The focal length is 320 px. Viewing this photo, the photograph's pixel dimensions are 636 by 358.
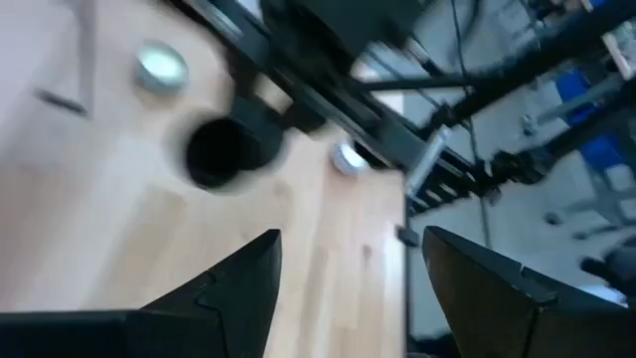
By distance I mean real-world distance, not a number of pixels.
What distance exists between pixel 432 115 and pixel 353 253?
1.054 ft

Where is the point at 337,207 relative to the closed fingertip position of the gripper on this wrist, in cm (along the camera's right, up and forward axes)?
(1.7, -2.2, 41.6)

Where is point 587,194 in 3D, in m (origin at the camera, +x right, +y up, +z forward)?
(2.819, -0.127, 3.358)

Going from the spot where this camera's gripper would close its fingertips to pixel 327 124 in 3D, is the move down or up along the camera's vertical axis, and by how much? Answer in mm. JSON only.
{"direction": "up", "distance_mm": 51}

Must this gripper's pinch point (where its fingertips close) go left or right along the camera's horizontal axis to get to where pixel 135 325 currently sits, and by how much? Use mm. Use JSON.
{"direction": "left", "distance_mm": 31}

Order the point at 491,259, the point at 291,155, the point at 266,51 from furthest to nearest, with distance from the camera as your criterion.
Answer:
the point at 291,155 > the point at 266,51 > the point at 491,259

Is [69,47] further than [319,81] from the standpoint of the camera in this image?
Yes

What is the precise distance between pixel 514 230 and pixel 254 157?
3.026 metres

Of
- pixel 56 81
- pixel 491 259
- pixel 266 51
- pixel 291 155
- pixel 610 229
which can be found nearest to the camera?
pixel 491 259

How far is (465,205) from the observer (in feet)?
7.848

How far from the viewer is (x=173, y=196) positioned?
384 millimetres

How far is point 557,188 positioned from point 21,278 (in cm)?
441.2

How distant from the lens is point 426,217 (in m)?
2.059

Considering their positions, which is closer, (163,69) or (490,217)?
(163,69)

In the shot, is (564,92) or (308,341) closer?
(308,341)

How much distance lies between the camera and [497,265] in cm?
7.5

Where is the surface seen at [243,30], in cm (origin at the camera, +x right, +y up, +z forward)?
(-4.0, 7.9, 16.7)

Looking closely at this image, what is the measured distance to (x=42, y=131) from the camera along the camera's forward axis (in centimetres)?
33.3

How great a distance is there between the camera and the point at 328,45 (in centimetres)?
16.7

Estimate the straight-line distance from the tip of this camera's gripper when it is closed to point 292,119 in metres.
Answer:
0.091

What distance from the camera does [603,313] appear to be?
0.047m

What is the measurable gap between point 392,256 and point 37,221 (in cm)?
47.4

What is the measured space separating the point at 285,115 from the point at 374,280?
0.398 m

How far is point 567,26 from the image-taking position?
0.461 m

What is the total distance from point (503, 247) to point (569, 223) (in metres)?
1.552

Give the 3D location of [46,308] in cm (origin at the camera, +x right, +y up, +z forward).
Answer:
(-24.4, -11.2, 28.4)

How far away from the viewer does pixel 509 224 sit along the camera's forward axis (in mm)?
2670
